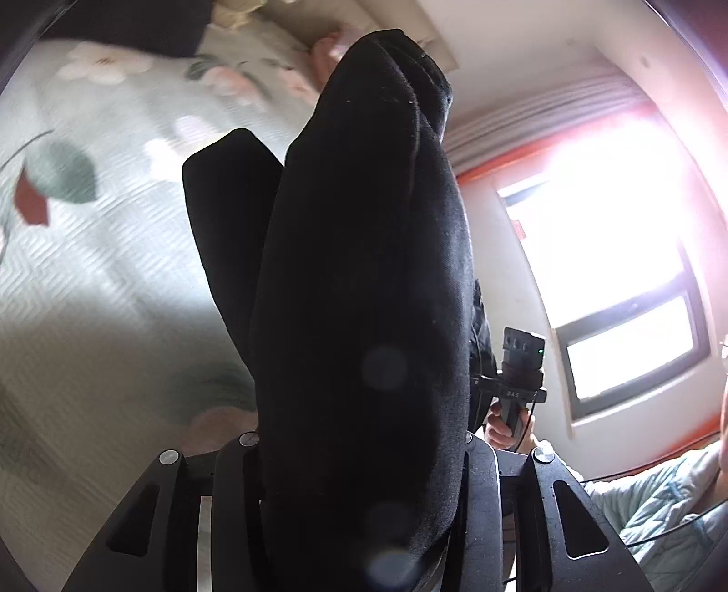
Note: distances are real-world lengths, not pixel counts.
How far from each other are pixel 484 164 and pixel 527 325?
1156 millimetres

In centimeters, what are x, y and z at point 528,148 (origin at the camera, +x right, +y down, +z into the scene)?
(117.9, -112.5, 147.0)

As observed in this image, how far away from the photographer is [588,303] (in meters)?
1.401

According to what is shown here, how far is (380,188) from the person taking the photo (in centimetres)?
6.8

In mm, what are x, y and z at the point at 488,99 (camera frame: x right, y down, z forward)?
(1001, -1637, 1574)

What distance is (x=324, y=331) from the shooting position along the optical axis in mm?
66

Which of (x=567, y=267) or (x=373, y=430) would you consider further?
(x=567, y=267)

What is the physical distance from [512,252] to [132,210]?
1.899 m

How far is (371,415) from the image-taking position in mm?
63

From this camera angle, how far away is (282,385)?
0.065 meters

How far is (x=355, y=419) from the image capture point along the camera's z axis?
63 millimetres

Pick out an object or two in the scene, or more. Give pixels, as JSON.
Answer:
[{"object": "floral bedspread", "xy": [91, 273]}]

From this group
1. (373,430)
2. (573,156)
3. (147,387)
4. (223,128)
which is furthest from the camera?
(573,156)

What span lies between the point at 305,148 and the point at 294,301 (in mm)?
47

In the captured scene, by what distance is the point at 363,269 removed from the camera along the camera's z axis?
0.218 ft

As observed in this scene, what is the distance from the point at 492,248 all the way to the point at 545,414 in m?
1.168

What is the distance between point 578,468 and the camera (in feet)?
4.241

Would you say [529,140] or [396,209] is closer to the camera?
[396,209]
